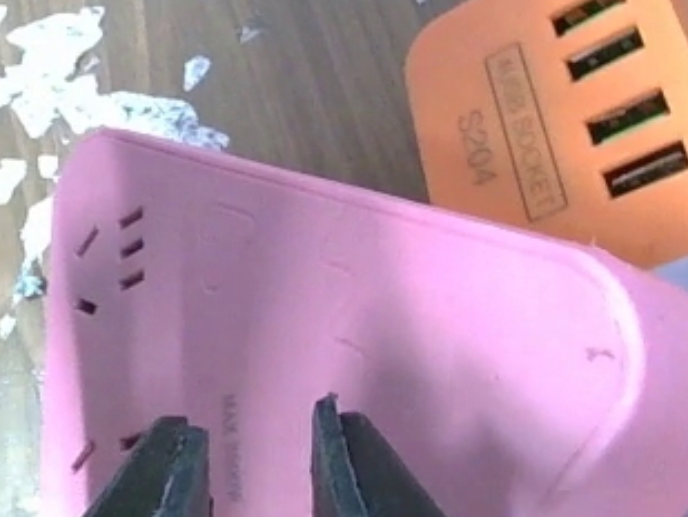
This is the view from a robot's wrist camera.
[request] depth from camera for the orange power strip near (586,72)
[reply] 142 mm
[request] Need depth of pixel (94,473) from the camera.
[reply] 146 mm
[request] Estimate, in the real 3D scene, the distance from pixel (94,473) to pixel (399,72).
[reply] 112 mm
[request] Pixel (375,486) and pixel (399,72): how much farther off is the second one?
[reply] 129 mm
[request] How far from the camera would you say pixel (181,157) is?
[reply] 153 mm
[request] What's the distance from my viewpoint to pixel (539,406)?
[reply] 101 mm
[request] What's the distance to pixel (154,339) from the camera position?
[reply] 146 mm
